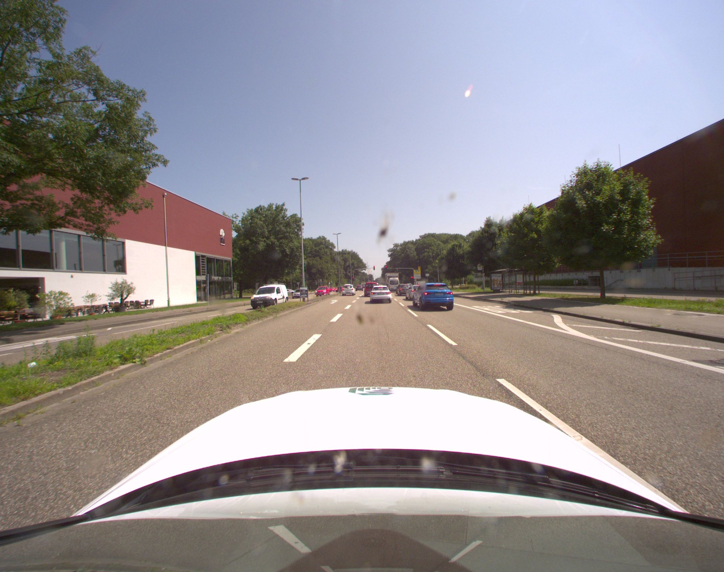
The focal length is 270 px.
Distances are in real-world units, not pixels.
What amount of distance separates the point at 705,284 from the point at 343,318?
2643 cm

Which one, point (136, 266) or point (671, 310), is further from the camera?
point (136, 266)

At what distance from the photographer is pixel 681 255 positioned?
2241 cm

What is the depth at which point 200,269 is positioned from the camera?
39939mm

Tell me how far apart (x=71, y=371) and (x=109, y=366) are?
46 cm

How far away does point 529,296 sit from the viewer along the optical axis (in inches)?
863

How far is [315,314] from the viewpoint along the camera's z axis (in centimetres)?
1434

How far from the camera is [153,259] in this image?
3145 cm

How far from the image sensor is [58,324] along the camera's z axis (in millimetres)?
14563

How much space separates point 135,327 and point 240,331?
25.4ft

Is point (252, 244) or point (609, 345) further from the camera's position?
point (252, 244)

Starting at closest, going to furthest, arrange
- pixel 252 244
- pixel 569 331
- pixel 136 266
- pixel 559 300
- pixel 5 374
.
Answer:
pixel 5 374
pixel 569 331
pixel 559 300
pixel 136 266
pixel 252 244

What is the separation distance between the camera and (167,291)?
1301 inches

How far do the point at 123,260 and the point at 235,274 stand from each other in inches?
1090

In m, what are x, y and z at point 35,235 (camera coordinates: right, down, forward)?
(-17.23, -2.50, 14.05)

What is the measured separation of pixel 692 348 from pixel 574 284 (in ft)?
95.7

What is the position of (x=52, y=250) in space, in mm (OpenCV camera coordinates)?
(-25120, -2684, 21607)

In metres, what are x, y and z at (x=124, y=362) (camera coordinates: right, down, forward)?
(-4.57, 1.45, 5.10)

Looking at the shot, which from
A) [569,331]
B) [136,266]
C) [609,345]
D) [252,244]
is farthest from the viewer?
[252,244]

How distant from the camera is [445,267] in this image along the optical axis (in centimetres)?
4707

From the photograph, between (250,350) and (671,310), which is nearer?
(250,350)

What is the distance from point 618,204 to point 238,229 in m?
42.3

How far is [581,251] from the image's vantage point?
15.5m
